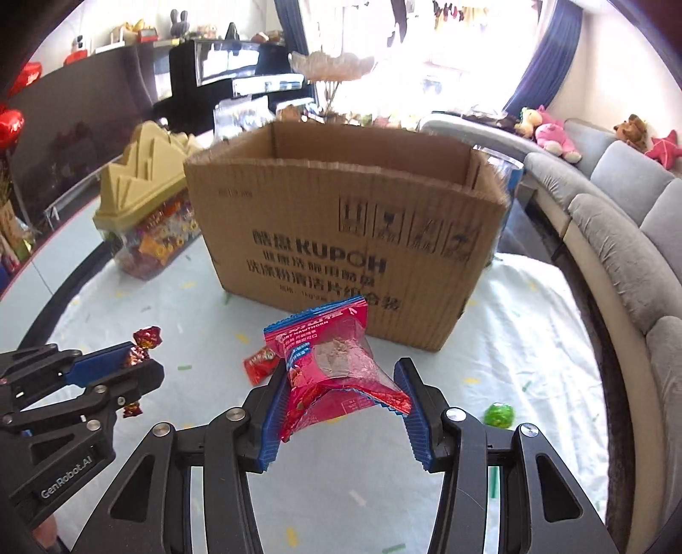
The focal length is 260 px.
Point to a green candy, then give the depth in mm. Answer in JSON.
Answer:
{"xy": [499, 414], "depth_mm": 158}

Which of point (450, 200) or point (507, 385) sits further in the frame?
point (507, 385)

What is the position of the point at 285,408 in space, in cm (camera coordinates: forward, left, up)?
(8.9, 2.2, -4.2)

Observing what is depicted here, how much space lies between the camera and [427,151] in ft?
0.749

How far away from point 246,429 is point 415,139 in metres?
0.269

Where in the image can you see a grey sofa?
(618, 222)

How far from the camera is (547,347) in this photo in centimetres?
22.1

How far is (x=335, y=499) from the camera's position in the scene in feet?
0.450

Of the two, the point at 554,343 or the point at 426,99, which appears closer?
the point at 554,343

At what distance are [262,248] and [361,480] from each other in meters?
0.187

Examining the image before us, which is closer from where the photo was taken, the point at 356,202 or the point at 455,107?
the point at 356,202

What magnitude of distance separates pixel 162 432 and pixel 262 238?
6.12 inches

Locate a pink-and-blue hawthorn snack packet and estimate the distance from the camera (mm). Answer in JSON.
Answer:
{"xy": [337, 362], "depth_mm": 93}

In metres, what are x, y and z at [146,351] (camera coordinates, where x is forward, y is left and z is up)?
(0.125, 0.121, -0.036)

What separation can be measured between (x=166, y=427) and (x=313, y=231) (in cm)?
14.0

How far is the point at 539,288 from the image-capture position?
0.915 feet

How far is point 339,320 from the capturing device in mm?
117

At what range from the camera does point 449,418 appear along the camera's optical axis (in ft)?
0.225

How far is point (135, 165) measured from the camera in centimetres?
22.7

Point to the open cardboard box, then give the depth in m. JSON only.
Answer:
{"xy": [341, 239], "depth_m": 0.165}

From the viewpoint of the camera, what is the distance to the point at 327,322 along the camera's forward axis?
11.6 centimetres
